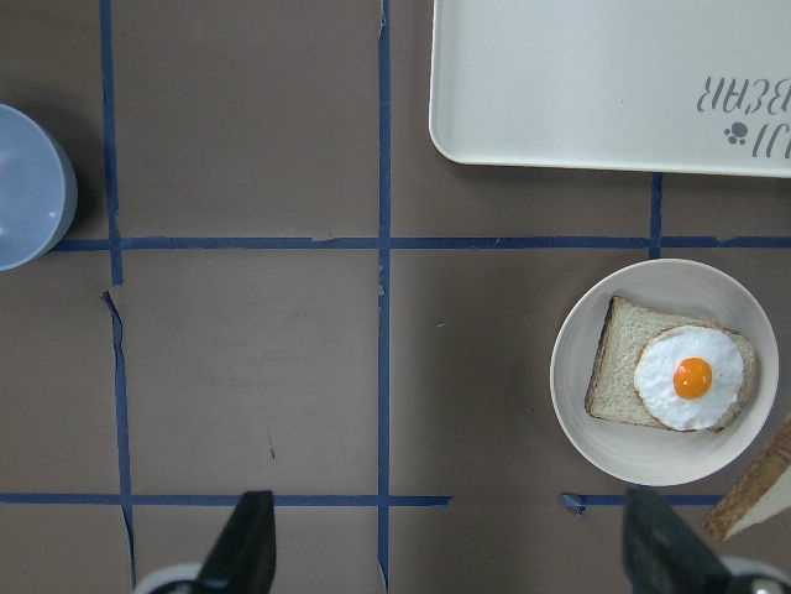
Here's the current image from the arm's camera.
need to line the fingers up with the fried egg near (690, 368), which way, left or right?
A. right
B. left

A

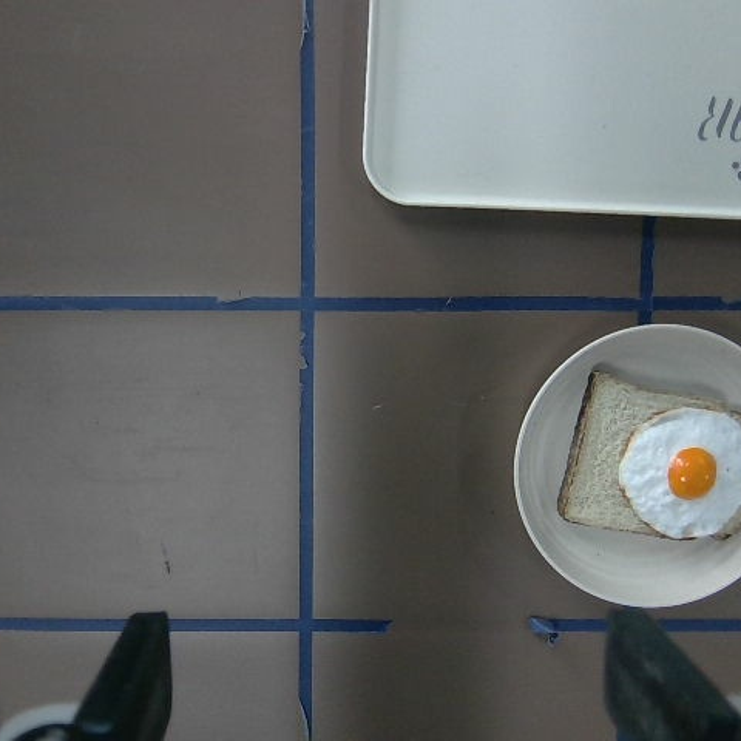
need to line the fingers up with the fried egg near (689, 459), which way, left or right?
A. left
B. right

B

